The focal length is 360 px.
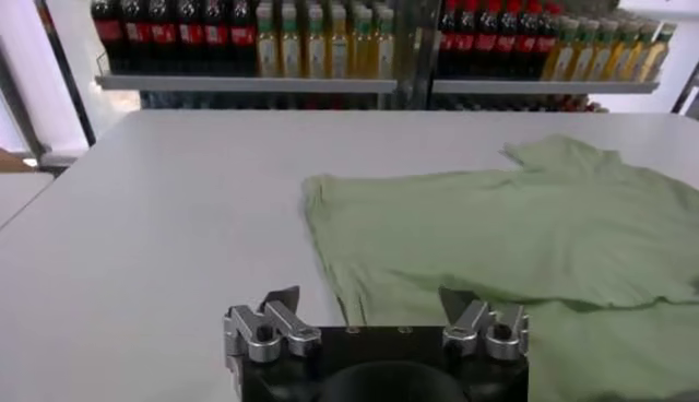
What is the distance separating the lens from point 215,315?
0.281 meters
